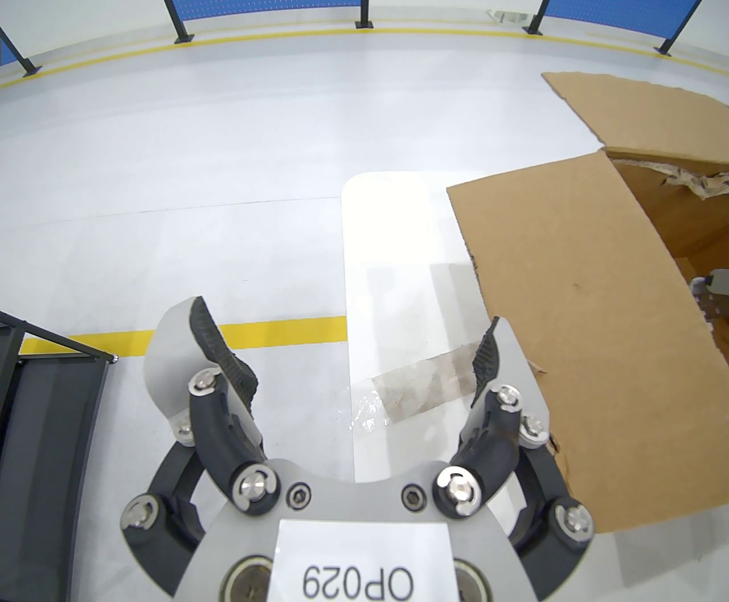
<question>I'd like to know which is nearer the camera: pixel (177, 284) or pixel (330, 172).</question>
<answer>pixel (177, 284)</answer>
<question>I'd like to know which is nearer the camera: pixel (563, 25) or pixel (442, 135).</question>
<answer>pixel (442, 135)</answer>
<question>I'd like to know which is nearer the camera: pixel (559, 147) or pixel (85, 472).</question>
<answer>pixel (85, 472)</answer>
<question>How far is pixel (471, 163) from where the picture was taken?</question>
<answer>approximately 4.4 feet</answer>
<question>Determine the distance from pixel (471, 163) to pixel (559, 147).</question>
<answer>approximately 1.8 feet</answer>
<question>Distance from pixel (85, 472) to pixel (442, 135)?</question>
<answer>approximately 6.8 feet</answer>
